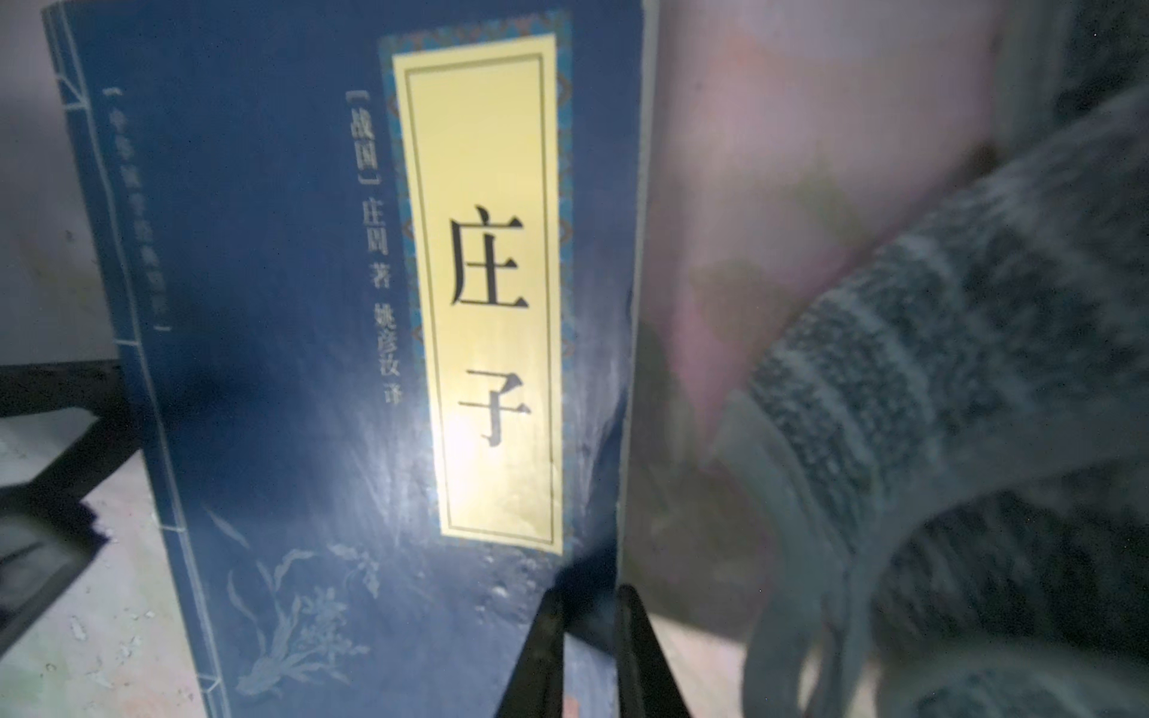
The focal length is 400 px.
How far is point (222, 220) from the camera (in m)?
0.085
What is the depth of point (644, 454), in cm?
9.0
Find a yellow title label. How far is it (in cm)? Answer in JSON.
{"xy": [476, 93], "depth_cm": 6.8}
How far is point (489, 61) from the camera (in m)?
0.066
